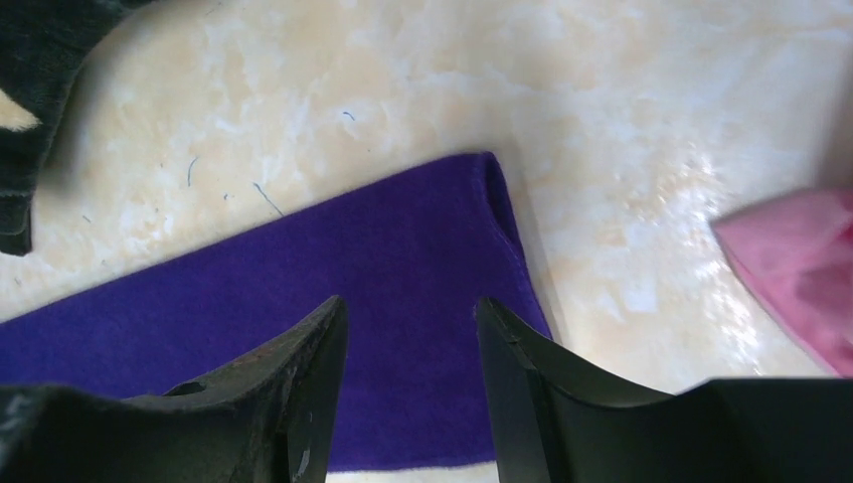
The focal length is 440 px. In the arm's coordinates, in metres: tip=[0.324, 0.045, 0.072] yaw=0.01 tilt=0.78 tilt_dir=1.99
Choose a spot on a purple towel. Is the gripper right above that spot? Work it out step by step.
Purple towel: at (406, 246)
Where the gripper would land: (462, 270)
Error right in the image ≈ -0.027 m
Error up in the image ≈ 0.010 m
Image right, in the arm's axes = (cos(yaw), sin(yaw)) = (cos(0.01), sin(0.01)) = (1.000, 0.010)
Image up, in the arm's axes = (-sin(yaw), cos(yaw)) = (-0.010, 1.000)
Move = error right * image right + error up * image up = -0.027 * (1.000, 0.010) + 0.010 * (-0.010, 1.000) = (-0.027, 0.010) m
New position = tip + move = (0.324, 0.045) + (-0.027, 0.010) = (0.297, 0.055) m
Distance to move = sqrt((-0.027)^2 + 0.010^2) = 0.029 m
Lined up (within 0.02 m)? 0.029 >= 0.02, so no
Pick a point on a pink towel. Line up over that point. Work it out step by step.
Pink towel: at (786, 240)
Where the gripper would land: (462, 270)
Error right in the image ≈ 0.117 m
Error up in the image ≈ 0.024 m
Image right, in the arm's axes = (cos(yaw), sin(yaw)) = (cos(0.01), sin(0.01)) = (1.000, 0.010)
Image up, in the arm's axes = (-sin(yaw), cos(yaw)) = (-0.010, 1.000)
Move = error right * image right + error up * image up = 0.117 * (1.000, 0.010) + 0.024 * (-0.010, 1.000) = (0.117, 0.025) m
New position = tip + move = (0.324, 0.045) + (0.117, 0.025) = (0.441, 0.070) m
Distance to move = sqrt(0.117^2 + 0.025^2) = 0.120 m
Already lined up (within 0.02 m)? 0.120 >= 0.02, so no
